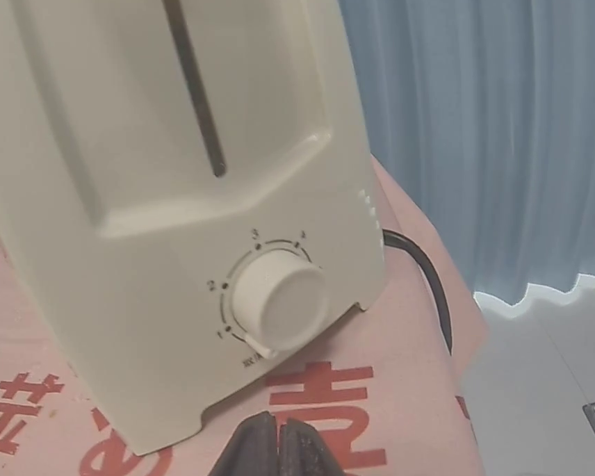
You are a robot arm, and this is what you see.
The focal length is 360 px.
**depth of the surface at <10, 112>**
Roughly 2.3 inches.

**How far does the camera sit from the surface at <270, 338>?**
Roughly 3.9 inches.

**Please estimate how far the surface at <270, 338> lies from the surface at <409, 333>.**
Roughly 2.6 inches.

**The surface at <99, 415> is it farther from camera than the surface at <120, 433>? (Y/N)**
Y.

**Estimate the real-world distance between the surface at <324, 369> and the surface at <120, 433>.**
Roughly 2.9 inches.

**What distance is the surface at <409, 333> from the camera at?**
Roughly 5.5 inches.

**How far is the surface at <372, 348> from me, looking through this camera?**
Roughly 5.4 inches.

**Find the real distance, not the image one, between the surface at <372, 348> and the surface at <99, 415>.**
Roughly 4.5 inches.

